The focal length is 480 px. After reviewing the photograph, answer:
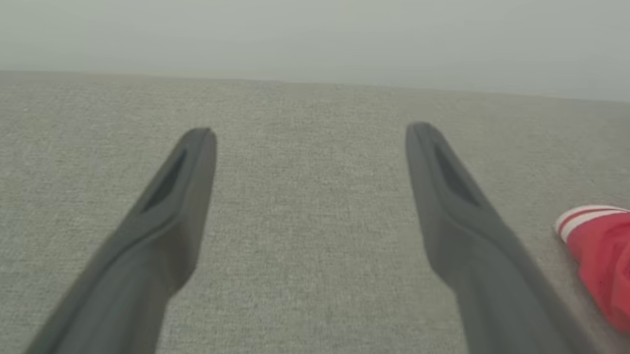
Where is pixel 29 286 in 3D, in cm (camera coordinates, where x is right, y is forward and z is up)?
(-13.6, 24.1, -5.2)

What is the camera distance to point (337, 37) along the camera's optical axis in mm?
592

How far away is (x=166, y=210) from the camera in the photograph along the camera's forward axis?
83 mm

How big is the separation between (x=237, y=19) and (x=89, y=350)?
555mm

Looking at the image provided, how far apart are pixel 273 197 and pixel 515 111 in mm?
253

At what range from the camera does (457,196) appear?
0.083 m

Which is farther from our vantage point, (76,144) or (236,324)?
(76,144)

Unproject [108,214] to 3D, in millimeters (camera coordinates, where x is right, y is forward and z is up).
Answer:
(-117, 281, -20)

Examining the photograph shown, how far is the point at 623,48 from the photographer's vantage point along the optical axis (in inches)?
24.51

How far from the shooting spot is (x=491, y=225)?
0.077m

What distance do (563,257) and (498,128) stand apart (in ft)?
0.475

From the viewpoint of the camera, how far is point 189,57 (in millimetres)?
599

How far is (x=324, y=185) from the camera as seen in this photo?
1.024 ft

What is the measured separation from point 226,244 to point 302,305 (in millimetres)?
55

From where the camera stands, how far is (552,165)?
351 millimetres

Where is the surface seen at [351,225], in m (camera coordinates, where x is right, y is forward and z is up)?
(0.021, 0.286, -0.027)

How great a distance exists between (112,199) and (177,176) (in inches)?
8.69

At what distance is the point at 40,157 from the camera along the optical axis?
0.318 m

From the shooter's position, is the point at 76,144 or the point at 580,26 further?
the point at 580,26

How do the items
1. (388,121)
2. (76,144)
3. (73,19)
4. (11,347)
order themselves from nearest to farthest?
(11,347), (76,144), (388,121), (73,19)

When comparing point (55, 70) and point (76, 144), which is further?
point (55, 70)

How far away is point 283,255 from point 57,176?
154 mm

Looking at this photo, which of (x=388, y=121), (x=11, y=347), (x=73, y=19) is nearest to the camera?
(x=11, y=347)
